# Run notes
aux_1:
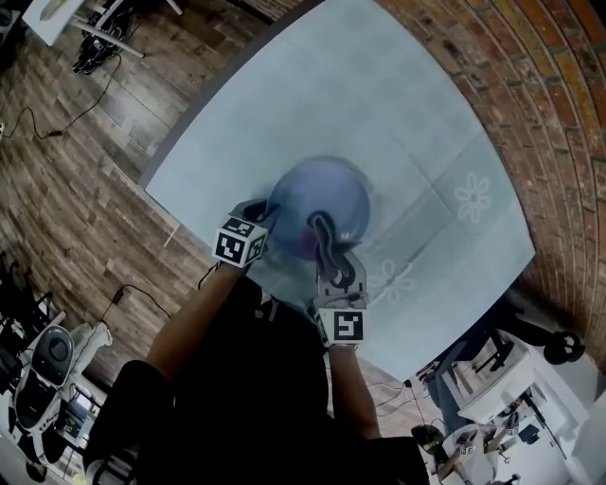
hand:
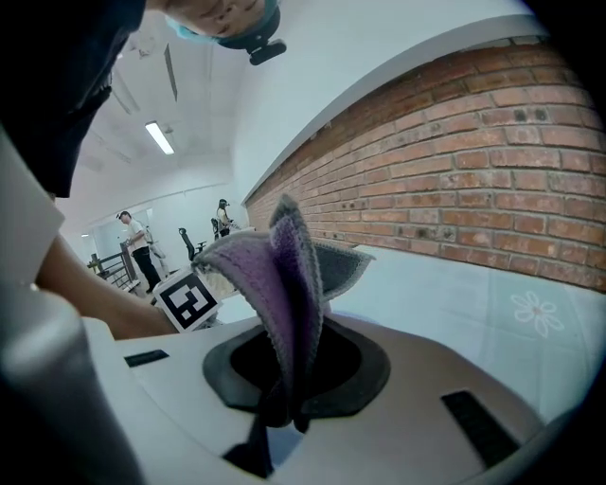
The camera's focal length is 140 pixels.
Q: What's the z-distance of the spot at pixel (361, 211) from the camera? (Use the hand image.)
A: The camera is 0.66 meters from the spot at pixel (361, 211).
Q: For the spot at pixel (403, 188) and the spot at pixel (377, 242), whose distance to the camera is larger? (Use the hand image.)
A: The spot at pixel (377, 242) is more distant.
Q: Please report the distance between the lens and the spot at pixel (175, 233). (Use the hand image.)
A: 2.67 meters.
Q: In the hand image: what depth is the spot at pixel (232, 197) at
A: About 3.20 meters.
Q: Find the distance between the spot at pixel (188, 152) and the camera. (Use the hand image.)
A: 2.55 meters or so.
